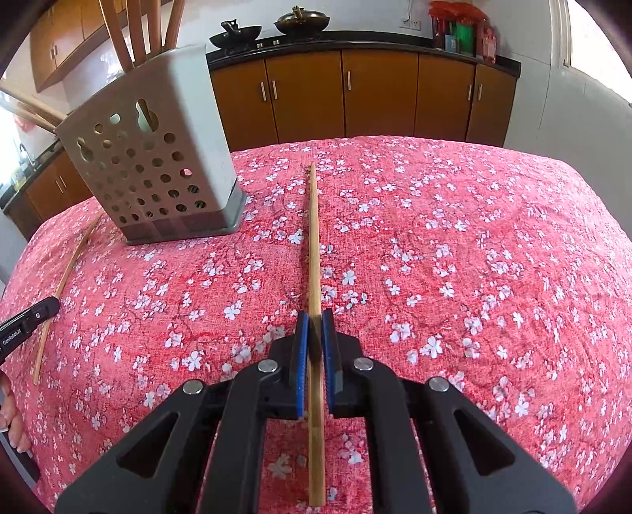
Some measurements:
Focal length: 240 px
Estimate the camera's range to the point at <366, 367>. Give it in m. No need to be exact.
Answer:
0.08 metres
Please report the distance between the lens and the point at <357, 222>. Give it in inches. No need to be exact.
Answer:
7 inches
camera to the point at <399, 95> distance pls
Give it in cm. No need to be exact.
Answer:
107 centimetres
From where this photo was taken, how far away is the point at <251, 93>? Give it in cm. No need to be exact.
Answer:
104 centimetres
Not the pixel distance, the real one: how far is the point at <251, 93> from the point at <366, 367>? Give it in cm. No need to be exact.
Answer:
136 centimetres
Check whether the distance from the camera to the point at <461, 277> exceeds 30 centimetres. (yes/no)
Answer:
no
